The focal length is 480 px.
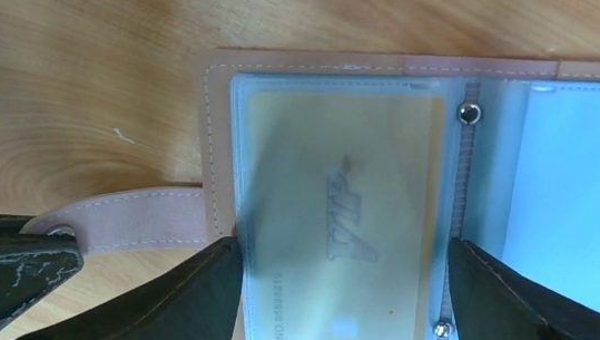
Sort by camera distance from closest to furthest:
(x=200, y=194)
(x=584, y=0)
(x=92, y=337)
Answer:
(x=92, y=337) → (x=584, y=0) → (x=200, y=194)

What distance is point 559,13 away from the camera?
12.6 cm

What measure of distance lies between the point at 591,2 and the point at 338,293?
0.111 m

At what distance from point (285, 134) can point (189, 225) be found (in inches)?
1.81

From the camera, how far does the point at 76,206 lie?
151 millimetres

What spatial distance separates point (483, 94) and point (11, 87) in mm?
140

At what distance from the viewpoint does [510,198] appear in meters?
0.138

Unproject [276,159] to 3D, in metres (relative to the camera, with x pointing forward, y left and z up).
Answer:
(0.141, 0.006, 0.003)

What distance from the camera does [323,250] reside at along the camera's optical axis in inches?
5.77

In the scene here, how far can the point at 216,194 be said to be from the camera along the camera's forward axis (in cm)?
15.2

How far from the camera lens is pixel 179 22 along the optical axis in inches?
5.56

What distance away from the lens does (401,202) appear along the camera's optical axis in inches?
5.49

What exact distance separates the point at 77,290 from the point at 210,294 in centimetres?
7.6

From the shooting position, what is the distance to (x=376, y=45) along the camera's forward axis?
0.443 feet

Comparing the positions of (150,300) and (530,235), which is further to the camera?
(530,235)

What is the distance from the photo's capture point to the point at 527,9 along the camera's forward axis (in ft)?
0.416

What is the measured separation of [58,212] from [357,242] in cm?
9.0

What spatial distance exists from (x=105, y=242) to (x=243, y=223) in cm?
4.5

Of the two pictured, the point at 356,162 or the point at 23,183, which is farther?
the point at 23,183

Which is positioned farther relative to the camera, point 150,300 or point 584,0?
point 584,0

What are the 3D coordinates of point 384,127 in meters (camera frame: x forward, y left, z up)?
(0.134, -0.024, 0.012)

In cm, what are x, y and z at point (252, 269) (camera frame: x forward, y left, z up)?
(15.2, 1.5, -3.2)

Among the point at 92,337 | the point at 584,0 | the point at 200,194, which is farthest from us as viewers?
the point at 200,194
